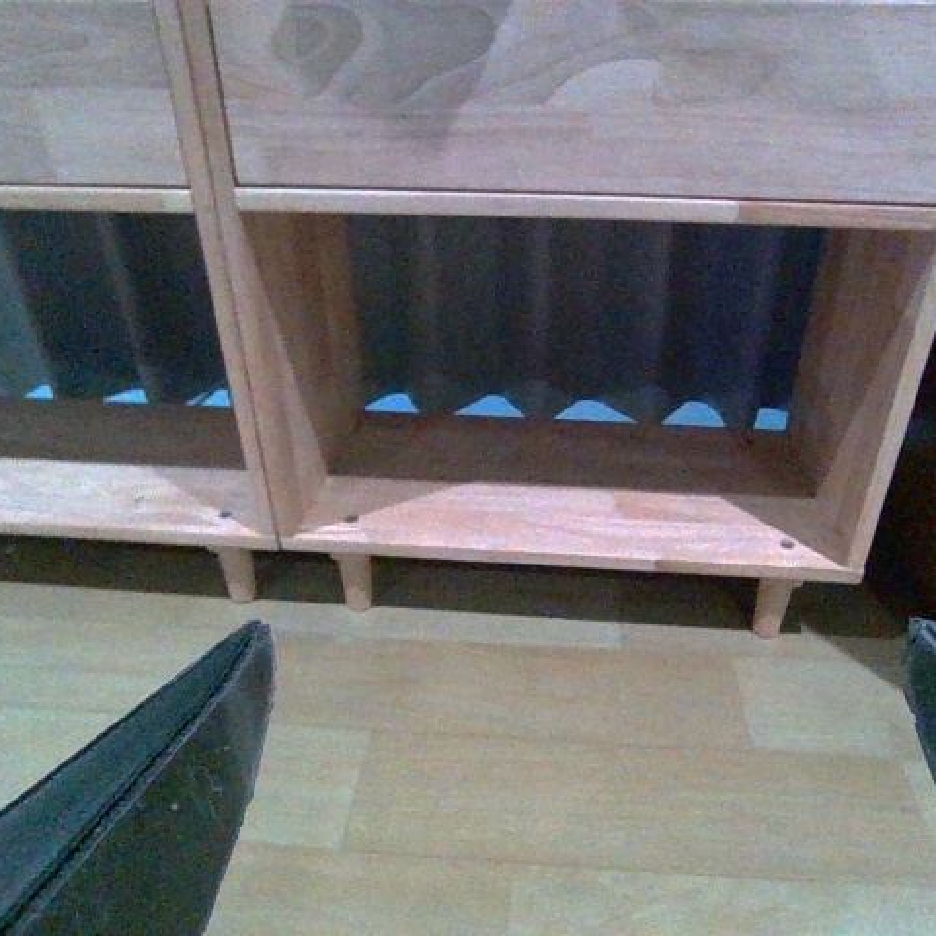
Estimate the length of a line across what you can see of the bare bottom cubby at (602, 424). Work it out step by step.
Actual size: about 59.0 cm
Endpoints: (259, 414), (900, 433)
Size in pixels = sqrt((900 - 259)^2 + (433 - 414)^2) = 641 px
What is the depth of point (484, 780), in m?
0.704
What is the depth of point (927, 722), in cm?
9.6
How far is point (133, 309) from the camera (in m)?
0.987
